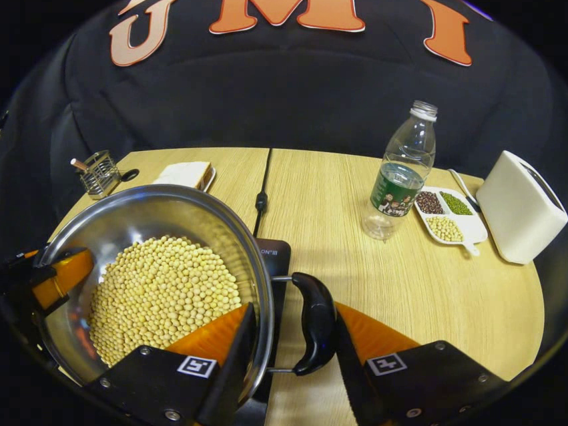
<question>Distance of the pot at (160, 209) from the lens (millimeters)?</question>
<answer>208 mm</answer>
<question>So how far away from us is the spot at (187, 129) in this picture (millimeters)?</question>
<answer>502 mm</answer>
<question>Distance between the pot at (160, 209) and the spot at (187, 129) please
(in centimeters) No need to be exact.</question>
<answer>41 cm</answer>
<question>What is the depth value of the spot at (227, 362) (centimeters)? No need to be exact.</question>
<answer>7 cm</answer>
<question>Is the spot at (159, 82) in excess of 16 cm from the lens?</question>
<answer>yes</answer>
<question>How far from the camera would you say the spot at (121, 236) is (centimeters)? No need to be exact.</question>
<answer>21 cm</answer>
